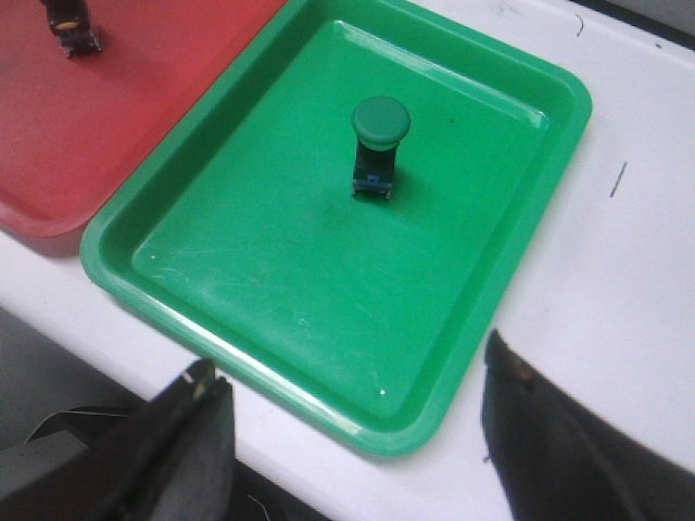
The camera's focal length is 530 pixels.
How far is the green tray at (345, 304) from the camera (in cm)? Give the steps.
True size ≈ 25.8 cm
Opposite edges: (182, 119), (507, 282)
Apparent size = √((507 - 182)² + (282 - 119)²) = 364 px
Depth = focal length · true size / apparent size = 530 · 25.8 / 364 = 37.6 cm
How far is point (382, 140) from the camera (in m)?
0.34
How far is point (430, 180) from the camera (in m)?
0.41
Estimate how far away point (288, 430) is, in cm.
33.1
